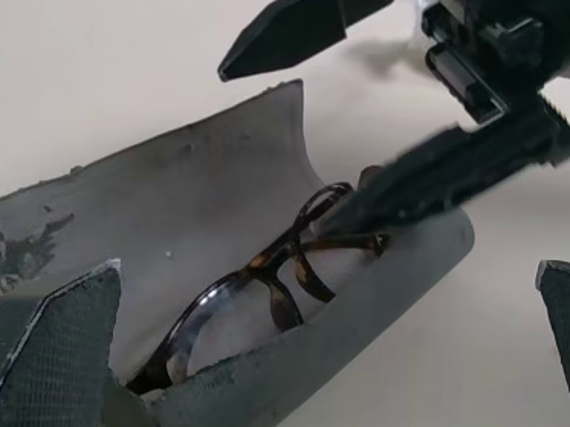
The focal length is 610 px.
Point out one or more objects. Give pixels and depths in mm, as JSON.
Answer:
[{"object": "open case", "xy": [249, 325], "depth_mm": 215}]

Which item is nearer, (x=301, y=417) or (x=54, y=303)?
(x=54, y=303)

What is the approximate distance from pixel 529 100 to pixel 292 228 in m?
0.11

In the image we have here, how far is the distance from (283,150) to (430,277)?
0.295ft

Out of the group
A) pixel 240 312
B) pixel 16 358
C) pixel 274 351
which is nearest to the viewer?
pixel 16 358

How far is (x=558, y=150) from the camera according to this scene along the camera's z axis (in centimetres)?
18.3

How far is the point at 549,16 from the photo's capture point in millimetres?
178

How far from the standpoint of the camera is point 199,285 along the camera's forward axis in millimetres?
226

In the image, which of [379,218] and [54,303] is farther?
[379,218]

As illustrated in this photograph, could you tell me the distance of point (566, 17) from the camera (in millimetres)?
178

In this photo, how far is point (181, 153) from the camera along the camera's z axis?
249 mm

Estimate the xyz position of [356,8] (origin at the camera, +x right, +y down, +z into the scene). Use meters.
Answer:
(0.028, -0.078, 0.232)

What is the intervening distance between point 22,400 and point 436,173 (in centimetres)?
13.9

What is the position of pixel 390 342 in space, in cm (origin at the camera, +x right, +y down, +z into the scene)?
(3.9, 4.8, 22.4)

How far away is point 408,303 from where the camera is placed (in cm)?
23.3

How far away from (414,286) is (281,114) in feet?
0.33

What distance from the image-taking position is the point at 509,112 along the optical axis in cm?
18.4

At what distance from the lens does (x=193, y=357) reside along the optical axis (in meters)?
0.20
